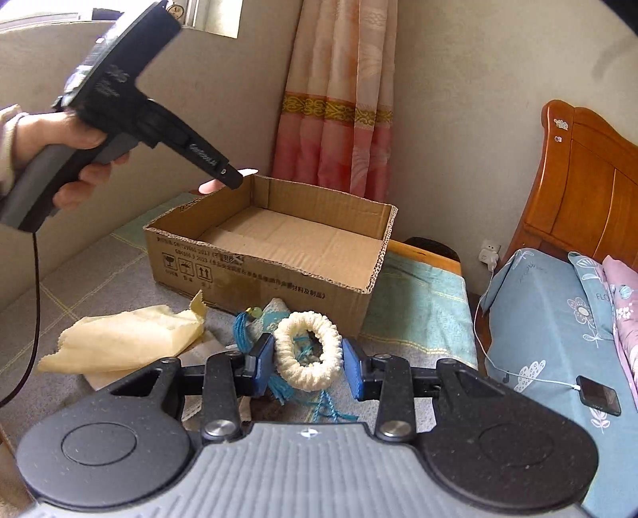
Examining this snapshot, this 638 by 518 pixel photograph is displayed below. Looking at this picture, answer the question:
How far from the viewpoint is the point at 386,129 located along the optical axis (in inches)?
34.81

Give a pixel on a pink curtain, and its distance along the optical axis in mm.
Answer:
(339, 100), 743 mm

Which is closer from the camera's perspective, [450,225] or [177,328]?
[177,328]

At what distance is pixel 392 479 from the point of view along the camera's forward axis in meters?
0.041

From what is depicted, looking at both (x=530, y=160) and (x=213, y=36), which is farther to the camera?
(x=530, y=160)

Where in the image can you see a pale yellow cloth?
[124, 343]

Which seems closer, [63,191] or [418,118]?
[63,191]

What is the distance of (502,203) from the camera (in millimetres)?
1034

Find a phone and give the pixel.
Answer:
[600, 395]

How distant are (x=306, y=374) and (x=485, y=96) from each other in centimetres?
124.2

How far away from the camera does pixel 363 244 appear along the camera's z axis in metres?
0.448

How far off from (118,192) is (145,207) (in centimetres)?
7.7

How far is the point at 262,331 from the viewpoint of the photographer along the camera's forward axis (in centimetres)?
24.7

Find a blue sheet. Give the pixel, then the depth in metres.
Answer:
[558,339], 0.496 metres

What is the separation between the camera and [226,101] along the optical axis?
1.938ft

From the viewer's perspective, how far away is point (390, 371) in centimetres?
8.7

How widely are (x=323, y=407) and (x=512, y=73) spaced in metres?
1.304

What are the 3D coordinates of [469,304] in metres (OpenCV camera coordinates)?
(0.729, 0.139, 1.204)

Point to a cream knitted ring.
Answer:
[309,351]

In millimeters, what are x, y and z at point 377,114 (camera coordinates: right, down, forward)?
(216, -505, 833)

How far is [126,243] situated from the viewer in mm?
396

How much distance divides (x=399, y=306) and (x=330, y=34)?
79.6 cm
